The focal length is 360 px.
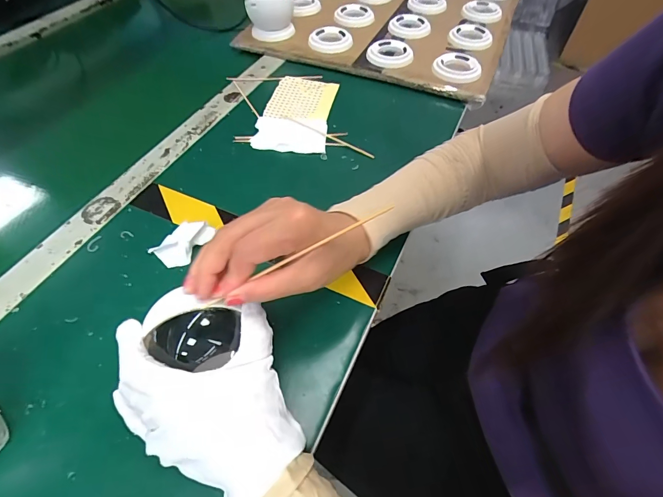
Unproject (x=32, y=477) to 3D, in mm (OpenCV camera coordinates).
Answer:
(-211, 162, 251)

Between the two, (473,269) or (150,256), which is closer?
(150,256)

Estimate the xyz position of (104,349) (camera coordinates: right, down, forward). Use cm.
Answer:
(-19.4, 8.7, 30.5)

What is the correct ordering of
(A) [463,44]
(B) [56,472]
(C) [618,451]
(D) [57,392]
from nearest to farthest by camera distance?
(C) [618,451], (B) [56,472], (D) [57,392], (A) [463,44]

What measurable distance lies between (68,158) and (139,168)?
989 mm

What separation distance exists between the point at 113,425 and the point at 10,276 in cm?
20.4

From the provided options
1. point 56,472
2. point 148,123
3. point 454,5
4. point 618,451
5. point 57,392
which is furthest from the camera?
point 148,123

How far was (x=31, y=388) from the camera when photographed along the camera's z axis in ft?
0.939

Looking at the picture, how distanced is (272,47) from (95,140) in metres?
0.832

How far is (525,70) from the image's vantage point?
233.3cm

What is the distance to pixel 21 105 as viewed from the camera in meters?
0.932

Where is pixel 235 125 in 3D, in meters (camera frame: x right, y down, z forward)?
(-0.129, -0.165, 0.485)

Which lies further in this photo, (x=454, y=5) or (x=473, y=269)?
(x=473, y=269)

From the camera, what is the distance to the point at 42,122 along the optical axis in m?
1.019

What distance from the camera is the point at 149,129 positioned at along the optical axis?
45.86 inches

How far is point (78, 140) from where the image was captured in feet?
3.696

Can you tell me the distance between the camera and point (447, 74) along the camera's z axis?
0.543 meters

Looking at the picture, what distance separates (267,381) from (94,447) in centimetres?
14.3

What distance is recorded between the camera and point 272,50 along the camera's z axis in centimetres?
62.0

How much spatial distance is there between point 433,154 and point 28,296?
0.413 metres

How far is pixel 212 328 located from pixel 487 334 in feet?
1.008

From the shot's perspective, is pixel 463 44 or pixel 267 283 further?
pixel 463 44

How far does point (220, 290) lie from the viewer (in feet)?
0.769
